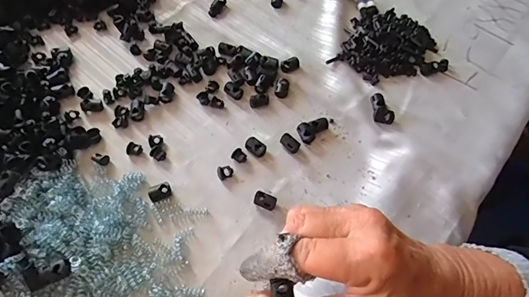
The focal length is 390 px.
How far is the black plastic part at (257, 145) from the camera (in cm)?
37.2
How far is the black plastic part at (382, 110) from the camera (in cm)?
39.1
